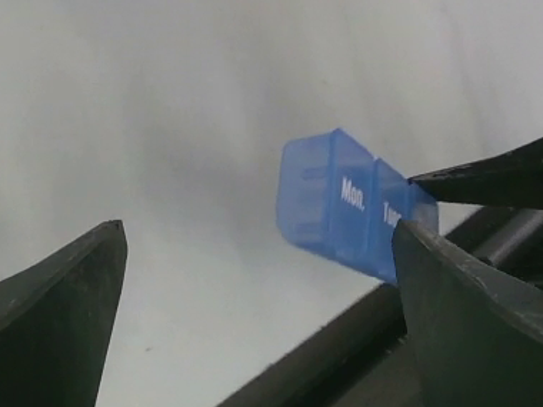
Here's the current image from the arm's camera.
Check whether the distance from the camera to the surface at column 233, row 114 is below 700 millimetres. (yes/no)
yes
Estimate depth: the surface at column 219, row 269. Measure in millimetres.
284 millimetres, roughly.
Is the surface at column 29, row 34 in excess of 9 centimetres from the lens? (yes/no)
yes
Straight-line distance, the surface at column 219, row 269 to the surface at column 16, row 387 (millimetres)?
197 millimetres or so.
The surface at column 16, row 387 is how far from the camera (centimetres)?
It's roughly 8.7 centimetres from the lens.
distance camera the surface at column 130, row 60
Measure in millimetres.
Somewhere near 256 millimetres.
